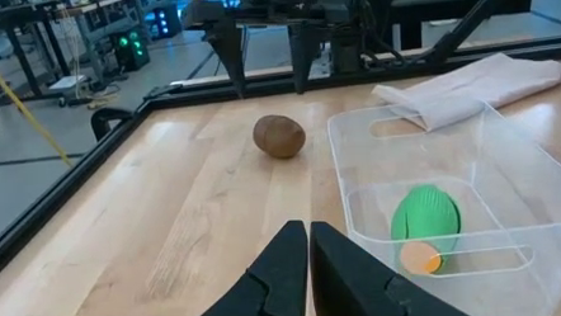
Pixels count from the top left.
Input: Need the closer of the surface at [34, 78] and the surface at [22, 251] to the camera.
Output: Should be the surface at [22, 251].
Input: Depth estimate for the surface at [482, 289], please. I need it in mm.
Output: Somewhere near 270mm.
Input: Which is the closer of the two, the surface at [423, 295] or the surface at [284, 125]?
Output: The surface at [423, 295] is closer to the camera.
